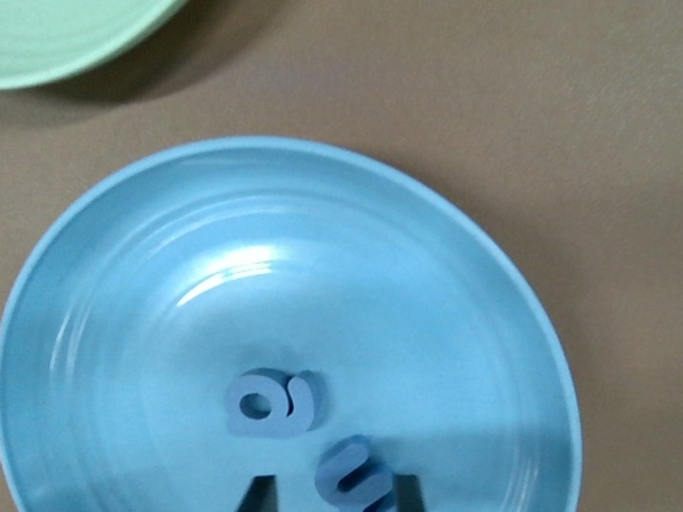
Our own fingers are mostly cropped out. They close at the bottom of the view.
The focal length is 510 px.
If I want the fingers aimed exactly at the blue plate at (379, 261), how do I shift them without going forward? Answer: 0.015 meters to the right; 0.076 meters up.
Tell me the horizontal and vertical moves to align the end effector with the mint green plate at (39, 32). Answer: 0.100 meters to the left; 0.154 meters up.
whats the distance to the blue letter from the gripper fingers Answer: 0.021 meters.
